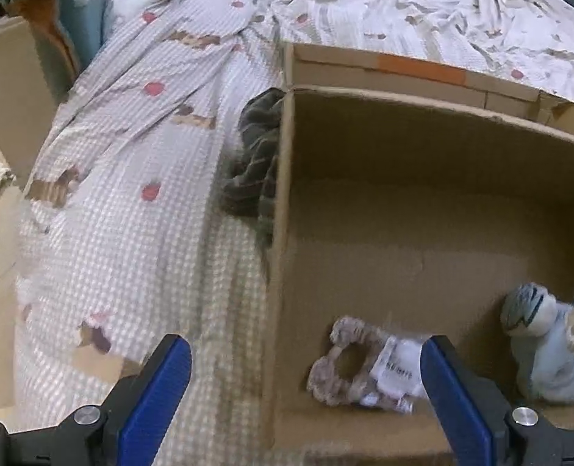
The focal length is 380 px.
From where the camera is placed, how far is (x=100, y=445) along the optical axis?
65mm

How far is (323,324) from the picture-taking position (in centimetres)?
26.1

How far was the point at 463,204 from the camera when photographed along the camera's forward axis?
0.291m

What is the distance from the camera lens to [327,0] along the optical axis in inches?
25.06

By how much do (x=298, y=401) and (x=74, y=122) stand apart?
395 millimetres

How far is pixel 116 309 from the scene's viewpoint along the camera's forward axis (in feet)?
0.881

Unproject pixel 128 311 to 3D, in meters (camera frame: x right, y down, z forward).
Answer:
(-0.123, 0.060, 0.269)

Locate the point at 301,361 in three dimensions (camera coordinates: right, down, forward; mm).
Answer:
(10, 90, 253)

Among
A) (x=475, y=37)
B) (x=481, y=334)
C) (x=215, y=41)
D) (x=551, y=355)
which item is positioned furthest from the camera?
(x=475, y=37)

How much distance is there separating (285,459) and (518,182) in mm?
273

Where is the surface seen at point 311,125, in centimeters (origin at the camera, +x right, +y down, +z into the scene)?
(1.5, -6.5, 22.3)

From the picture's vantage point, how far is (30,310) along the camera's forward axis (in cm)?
29.7

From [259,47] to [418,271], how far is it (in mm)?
423

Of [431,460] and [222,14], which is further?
[222,14]

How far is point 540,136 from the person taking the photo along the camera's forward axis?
19.9 centimetres

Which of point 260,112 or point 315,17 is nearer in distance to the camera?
point 260,112

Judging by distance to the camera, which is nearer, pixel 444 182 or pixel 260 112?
pixel 444 182

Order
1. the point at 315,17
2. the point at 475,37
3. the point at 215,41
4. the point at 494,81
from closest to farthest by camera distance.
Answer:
the point at 494,81
the point at 215,41
the point at 315,17
the point at 475,37

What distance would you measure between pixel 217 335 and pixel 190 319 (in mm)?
27

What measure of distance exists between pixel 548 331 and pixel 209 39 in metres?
0.526

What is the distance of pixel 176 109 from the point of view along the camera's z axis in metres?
0.421

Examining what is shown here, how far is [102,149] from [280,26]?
1.124 feet

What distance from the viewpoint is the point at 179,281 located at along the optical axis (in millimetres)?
288
